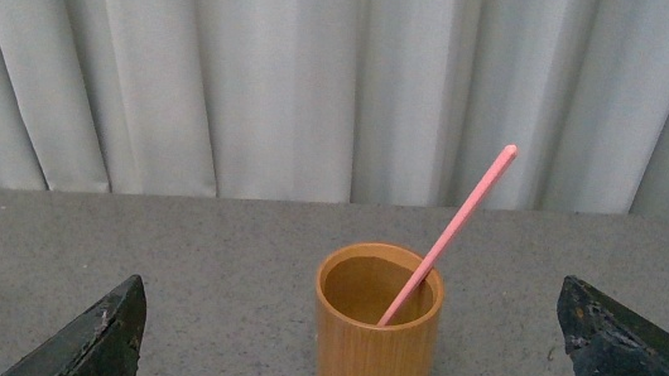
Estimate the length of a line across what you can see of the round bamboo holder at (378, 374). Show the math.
Physical size ≈ 7.4 cm
Opposite edges: (318, 348), (433, 348)
Size in the image = 433 - 318 = 115 px
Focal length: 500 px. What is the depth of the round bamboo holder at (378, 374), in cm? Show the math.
Depth = focal length · physical size / size in the image = 500 · 7.4 / 115 = 32.2 cm
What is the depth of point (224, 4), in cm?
54.8
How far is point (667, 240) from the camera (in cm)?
57.3
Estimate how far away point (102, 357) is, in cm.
8.1
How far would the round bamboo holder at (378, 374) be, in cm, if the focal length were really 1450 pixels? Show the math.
Depth = focal length · physical size / size in the image = 1450 · 7.4 / 115 = 93.3 cm
